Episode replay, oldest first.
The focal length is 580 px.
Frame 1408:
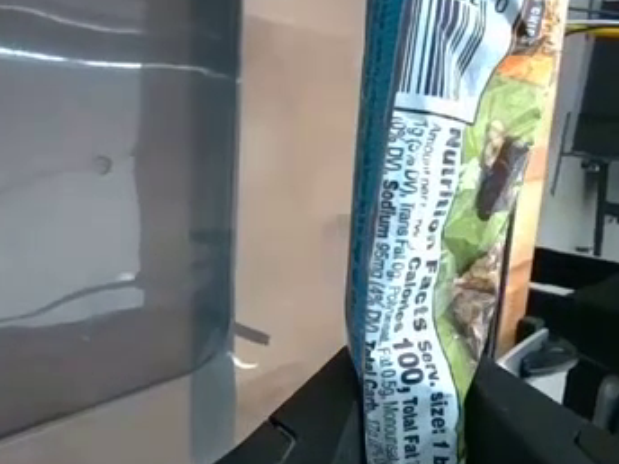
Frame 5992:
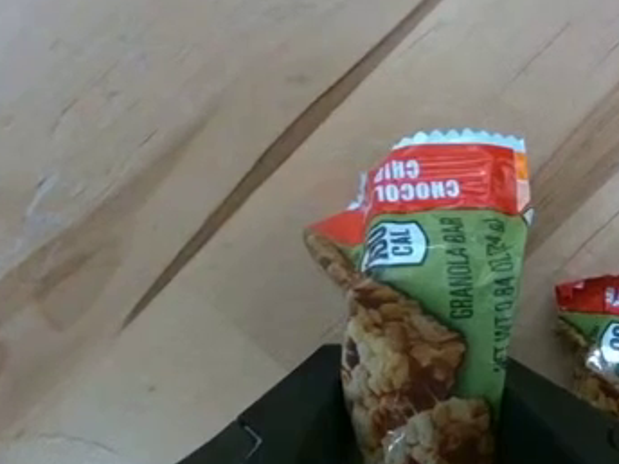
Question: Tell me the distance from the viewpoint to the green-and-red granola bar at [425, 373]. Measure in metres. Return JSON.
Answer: {"estimate_m": 0.080}

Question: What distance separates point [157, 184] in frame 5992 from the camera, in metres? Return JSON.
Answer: {"estimate_m": 0.100}

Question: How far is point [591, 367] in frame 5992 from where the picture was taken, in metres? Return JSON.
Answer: {"estimate_m": 0.097}

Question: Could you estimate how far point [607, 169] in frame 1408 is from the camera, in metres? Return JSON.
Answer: {"estimate_m": 2.865}

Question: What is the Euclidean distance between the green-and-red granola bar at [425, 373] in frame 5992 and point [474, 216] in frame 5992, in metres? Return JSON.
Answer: {"estimate_m": 0.023}

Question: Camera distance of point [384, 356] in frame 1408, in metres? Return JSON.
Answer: {"estimate_m": 0.080}

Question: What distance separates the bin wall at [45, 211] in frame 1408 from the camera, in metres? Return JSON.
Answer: {"estimate_m": 0.193}

